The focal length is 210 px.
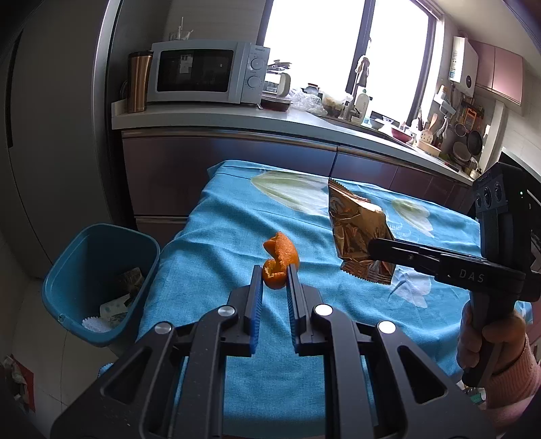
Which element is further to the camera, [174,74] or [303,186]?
[174,74]

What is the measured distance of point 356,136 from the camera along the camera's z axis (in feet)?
2.162

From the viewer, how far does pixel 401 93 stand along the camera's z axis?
4.021 ft

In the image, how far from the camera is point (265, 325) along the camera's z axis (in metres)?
0.173

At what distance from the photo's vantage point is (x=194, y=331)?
0.225 ft

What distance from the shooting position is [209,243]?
0.771 ft

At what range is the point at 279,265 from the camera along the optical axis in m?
0.123

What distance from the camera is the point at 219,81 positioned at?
602mm

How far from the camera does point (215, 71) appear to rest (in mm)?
575

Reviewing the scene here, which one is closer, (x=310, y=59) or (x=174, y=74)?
(x=174, y=74)

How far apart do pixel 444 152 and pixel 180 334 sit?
2.213 m

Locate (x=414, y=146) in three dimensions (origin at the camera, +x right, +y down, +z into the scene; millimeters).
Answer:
(1016, -515, 1178)

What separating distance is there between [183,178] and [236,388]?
0.619 meters

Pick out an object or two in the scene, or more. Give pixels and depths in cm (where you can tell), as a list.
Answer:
- wrapper [358,232]: 17.7 cm
- microwave [206,72]: 57.5 cm
- blue trash bin [98,283]
- blue tablecloth [220,236]: 25.4 cm
- copper tumbler [137,80]: 41.9 cm
- orange peel [280,258]: 12.8 cm

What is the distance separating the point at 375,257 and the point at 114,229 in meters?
0.384

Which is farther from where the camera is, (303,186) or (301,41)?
(301,41)

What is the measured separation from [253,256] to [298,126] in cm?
49.9

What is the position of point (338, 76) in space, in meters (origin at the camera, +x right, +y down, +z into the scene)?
(0.430, -0.931, 1.088)
